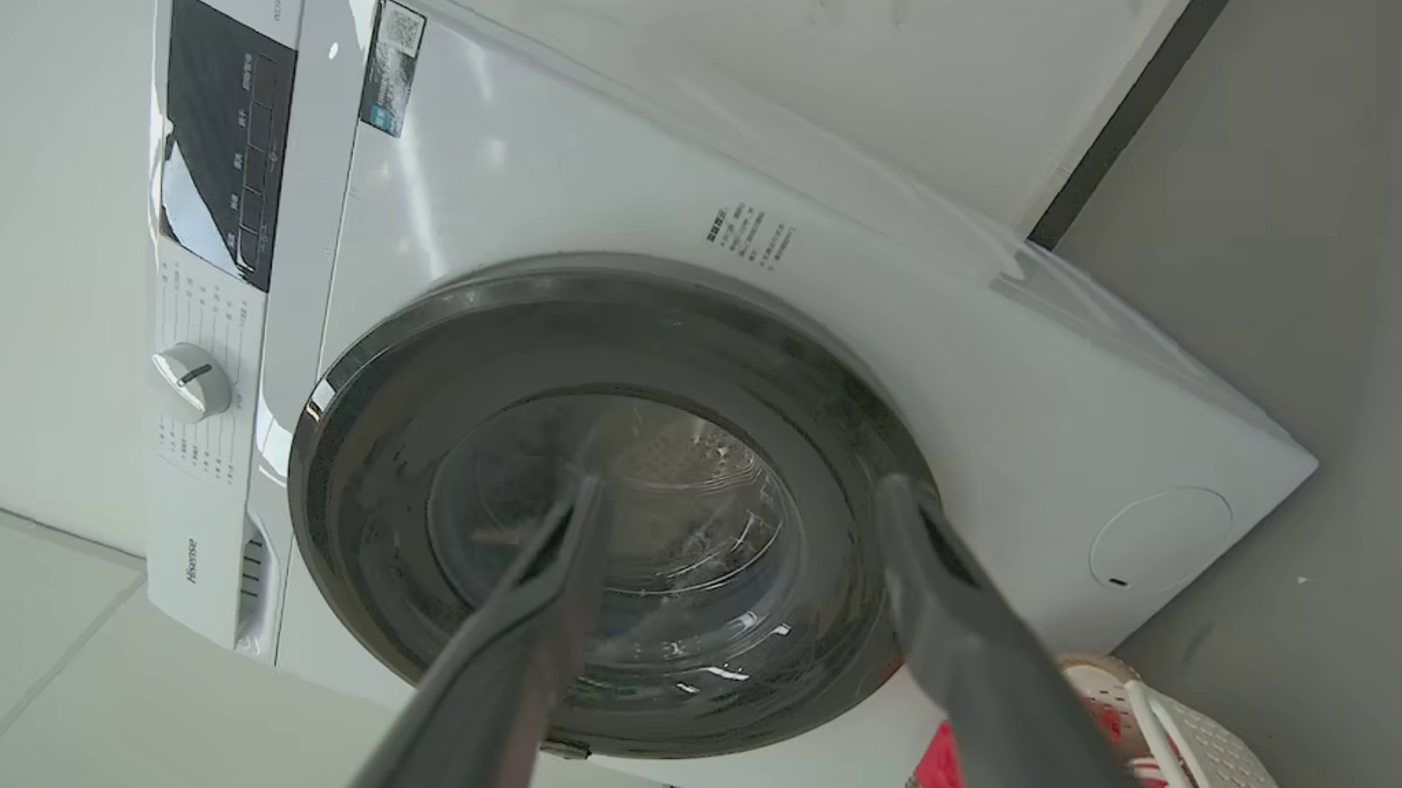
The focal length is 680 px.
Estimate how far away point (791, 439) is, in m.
0.450
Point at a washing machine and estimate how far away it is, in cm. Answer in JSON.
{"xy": [534, 269], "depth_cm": 38.9}
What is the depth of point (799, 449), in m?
0.456
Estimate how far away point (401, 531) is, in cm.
52.3
